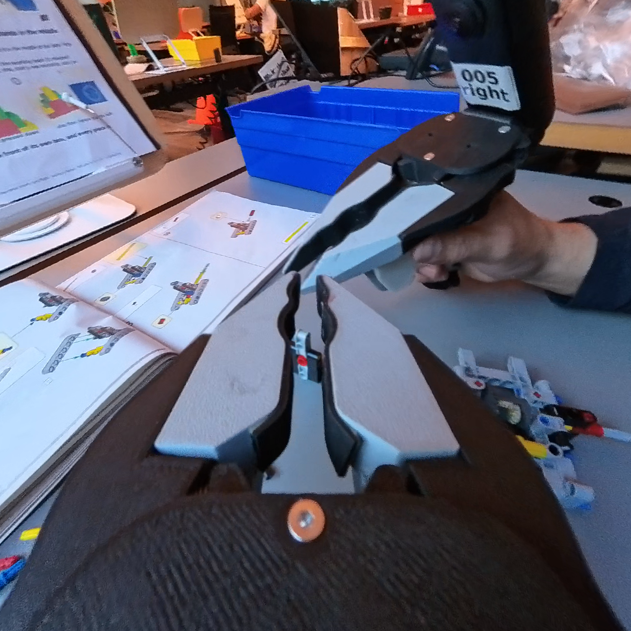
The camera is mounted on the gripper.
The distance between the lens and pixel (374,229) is 17.5 cm.
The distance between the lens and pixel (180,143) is 278.4 cm.
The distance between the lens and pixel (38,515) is 17.2 cm.
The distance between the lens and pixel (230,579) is 4.5 cm.
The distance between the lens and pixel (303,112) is 58.2 cm.
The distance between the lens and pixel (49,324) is 24.7 cm.
